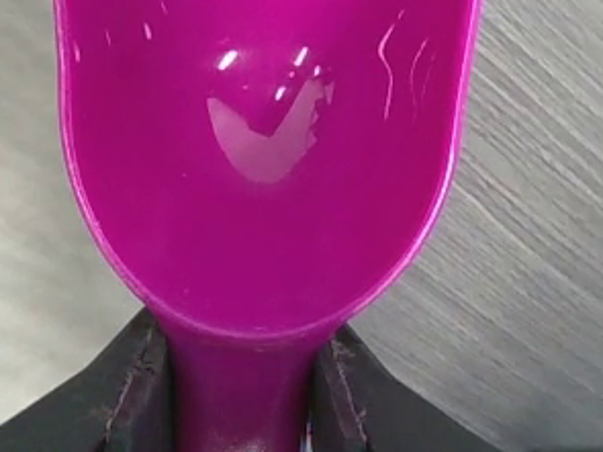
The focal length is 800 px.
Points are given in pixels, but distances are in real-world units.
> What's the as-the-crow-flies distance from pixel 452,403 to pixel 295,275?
21.2 centimeters.
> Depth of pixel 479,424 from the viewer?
32.2 centimeters.
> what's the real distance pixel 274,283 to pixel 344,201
1.6 centimeters.
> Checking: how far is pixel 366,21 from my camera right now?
11.9 centimeters.
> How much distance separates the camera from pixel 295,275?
12.1 centimeters.
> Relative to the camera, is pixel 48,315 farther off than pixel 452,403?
No.
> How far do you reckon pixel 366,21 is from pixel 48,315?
17.0 centimeters.
